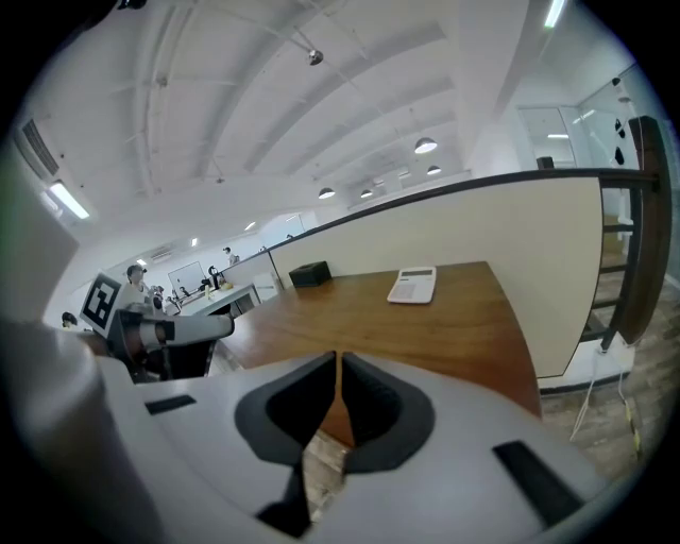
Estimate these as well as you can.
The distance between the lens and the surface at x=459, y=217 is 46 centimetres.
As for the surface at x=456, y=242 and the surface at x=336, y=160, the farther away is the surface at x=336, y=160.
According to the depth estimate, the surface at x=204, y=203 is 325 centimetres from the camera.
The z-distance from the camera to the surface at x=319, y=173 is 474 centimetres.
